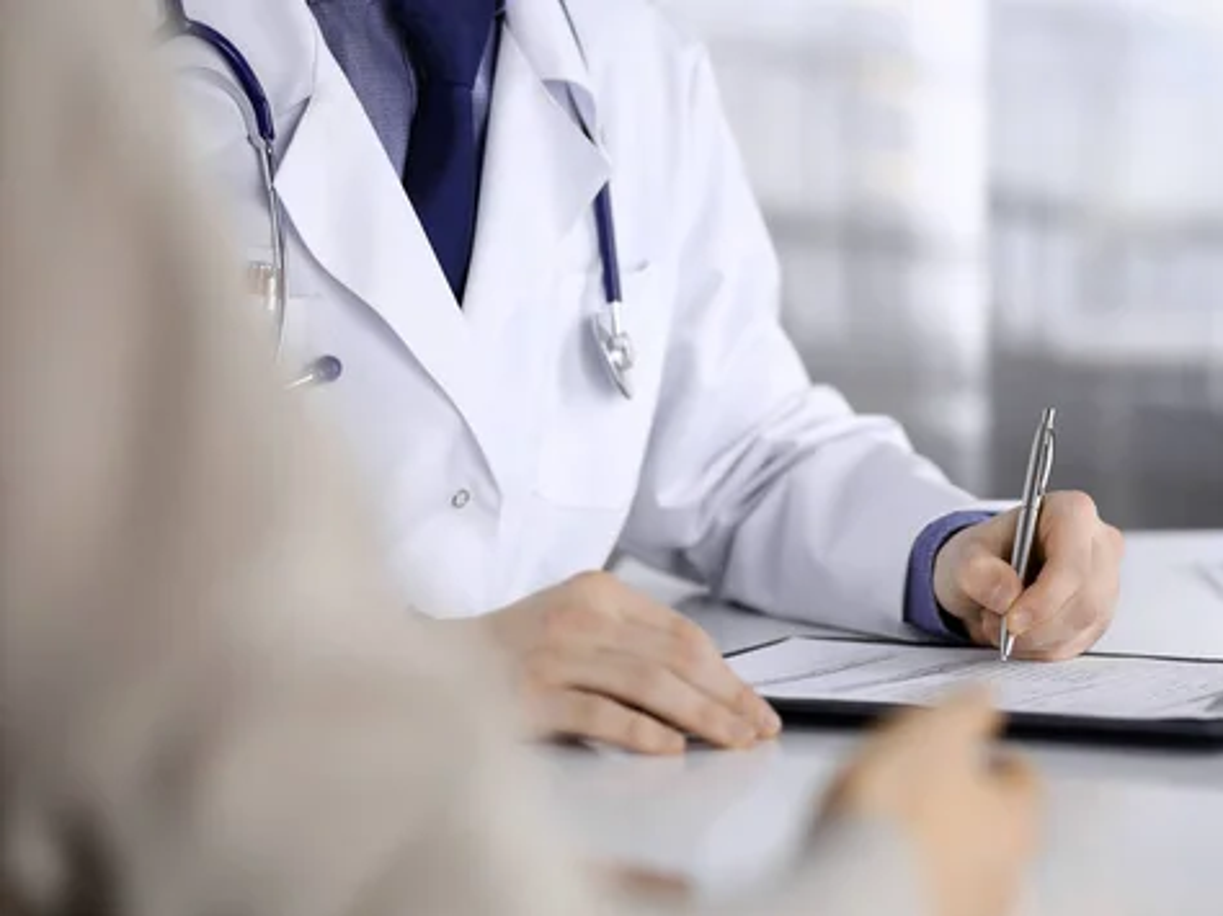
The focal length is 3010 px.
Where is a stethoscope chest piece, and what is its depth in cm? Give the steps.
Location: (615, 347)
Edge pixels: (607, 308), (630, 398)
Size in the image = √((630 - 607)² + (398 - 308)²) = 93 px
True size ≈ 5.5 cm
Depth = focal length · true size / size in the image = 3010 · 5.5 / 93 = 178.0 cm
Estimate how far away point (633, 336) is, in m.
1.815
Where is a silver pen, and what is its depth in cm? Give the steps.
Location: (1030, 514)
Edge pixels: (1002, 661), (1048, 408)
Size in the image = √((1048 - 1002)² + (661 - 408)²) = 257 px
True size ≈ 13.3 cm
Depth = focal length · true size / size in the image = 3010 · 13.3 / 257 = 155.8 cm
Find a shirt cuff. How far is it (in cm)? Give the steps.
Location: (924, 576)
Edge pixels: (922, 630), (950, 514)
Size in the image = √((950 - 922)² + (630 - 514)²) = 119 px
True size ≈ 6.5 cm
Depth = focal length · true size / size in the image = 3010 · 6.5 / 119 = 164.4 cm
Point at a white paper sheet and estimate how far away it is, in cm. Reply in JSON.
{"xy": [1004, 679], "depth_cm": 145.0}
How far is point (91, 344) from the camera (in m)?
0.794
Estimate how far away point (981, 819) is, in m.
0.968
